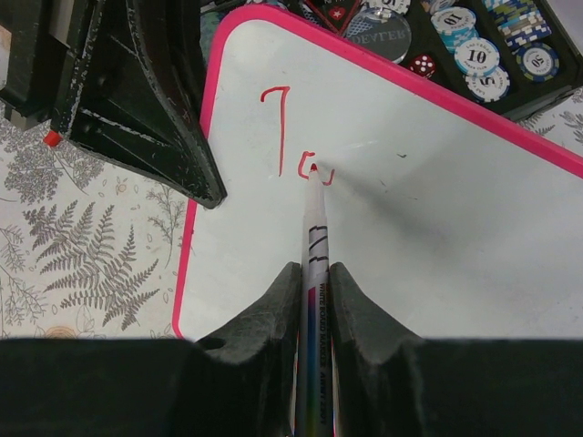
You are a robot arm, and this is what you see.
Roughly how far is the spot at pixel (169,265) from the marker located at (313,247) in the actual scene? 26.9 centimeters.
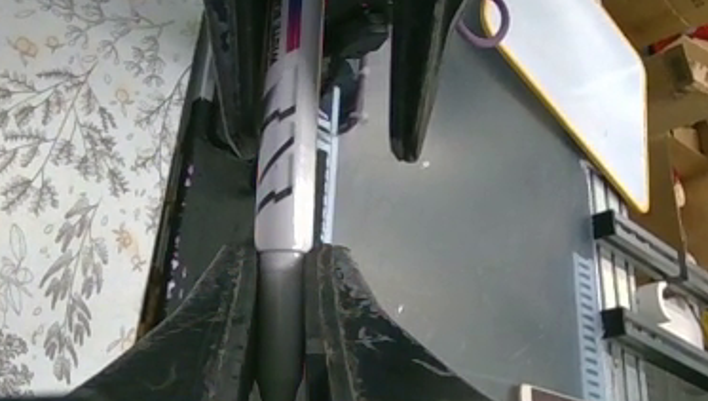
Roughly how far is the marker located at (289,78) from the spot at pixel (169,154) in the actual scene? 40.5 centimeters.
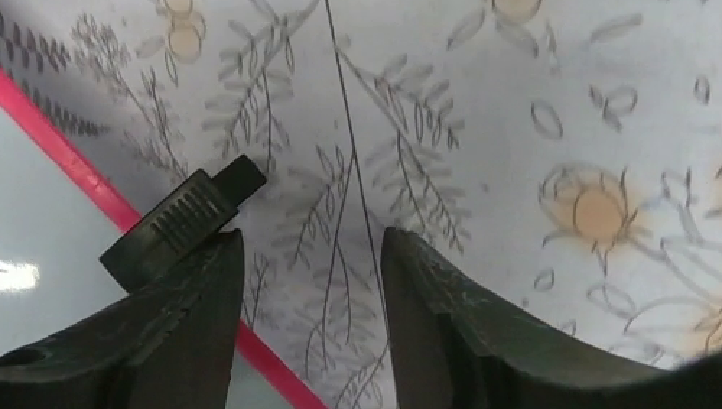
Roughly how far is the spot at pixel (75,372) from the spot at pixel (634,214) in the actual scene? 11.1 centimeters.
